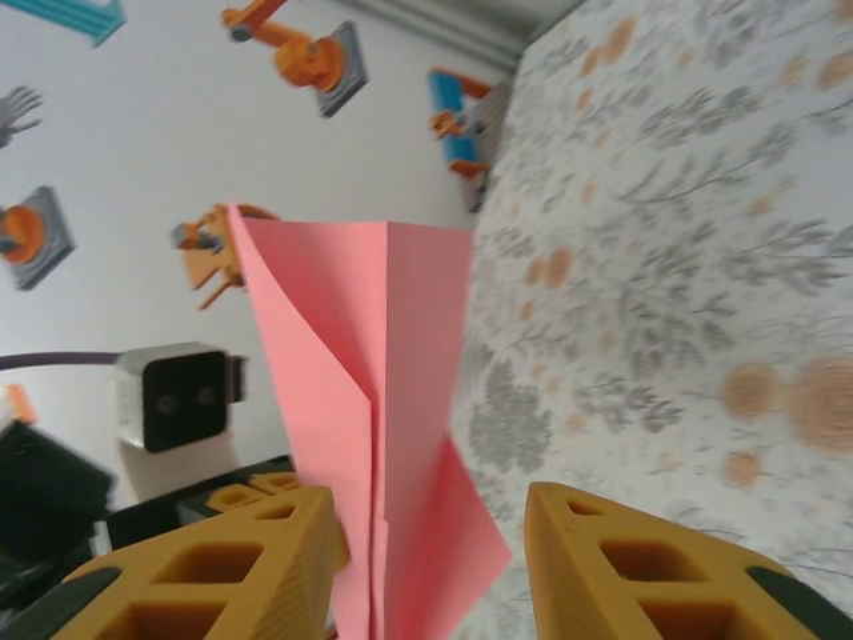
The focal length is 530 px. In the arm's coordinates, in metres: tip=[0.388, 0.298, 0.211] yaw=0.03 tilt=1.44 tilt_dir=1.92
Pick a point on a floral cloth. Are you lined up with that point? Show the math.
Floral cloth: at (659, 356)
Going straight down, the gripper lands: right of the image
Offset right in the image ≈ -0.090 m
Offset up in the image ≈ 0.165 m
Image right, in the arm's axes = (cos(yaw), sin(yaw)) = (cos(0.03), sin(0.03)) = (1.000, 0.030)
Image up, in the arm's axes = (-sin(yaw), cos(yaw)) = (-0.030, 1.000)
Move = offset right × image right + offset up × image up = -0.090 × (1.000, 0.030) + 0.165 × (-0.030, 1.000) = (-0.095, 0.162) m
Goal = tip + move = (0.388, 0.298) + (-0.095, 0.162) = (0.293, 0.460) m
Length of the move = √((-0.095)² + 0.162²) = 0.188 m
Lined up (within 0.02 m)? 0.188 ≥ 0.02, so no
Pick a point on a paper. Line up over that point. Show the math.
Paper: at (336, 300)
Going straight down, the gripper lands: right of the image
Offset right in the image ≈ -0.037 m
Offset up in the image ≈ 0.081 m
Image right, in the arm's axes = (cos(yaw), sin(yaw)) = (cos(0.03), sin(0.03)) = (1.000, 0.030)
Image up, in the arm's axes = (-sin(yaw), cos(yaw)) = (-0.030, 1.000)
Move = offset right × image right + offset up × image up = -0.037 × (1.000, 0.030) + 0.081 × (-0.030, 1.000) = (-0.039, 0.080) m
Goal = tip + move = (0.388, 0.298) + (-0.039, 0.080) = (0.349, 0.378) m
Length of the move = √((-0.039)² + 0.080²) = 0.089 m
Lined up before moving (within 0.02 m)? 0.089 ≥ 0.02, so no
